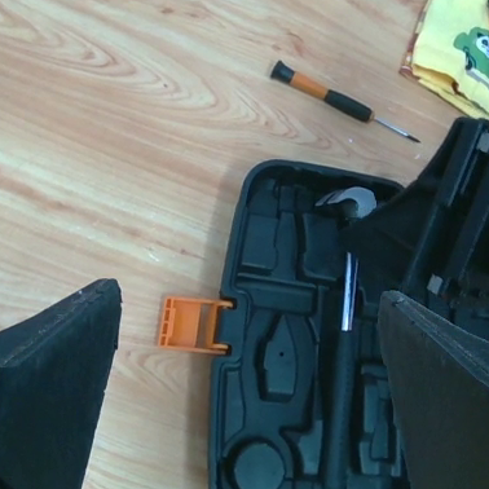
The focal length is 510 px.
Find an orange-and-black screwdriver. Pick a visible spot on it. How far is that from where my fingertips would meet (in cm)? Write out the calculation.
Where the fingertips would meet: pixel (247, 299), depth ≈ 14.9 cm
Orange-and-black screwdriver: pixel (339, 100), depth ≈ 42.7 cm
Forward = object depth - fingertip depth = 42.7 - 14.9 = 27.8 cm
Right of the fingertips ≈ 7.7 cm
Down from the fingertips ≈ -13.3 cm
Distance = √(forward² + right² + down²) = √(27.8² + 7.7² + (-13.3)²) = 31.8 cm
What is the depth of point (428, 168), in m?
0.282
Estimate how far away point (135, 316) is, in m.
0.353
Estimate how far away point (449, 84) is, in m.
0.466
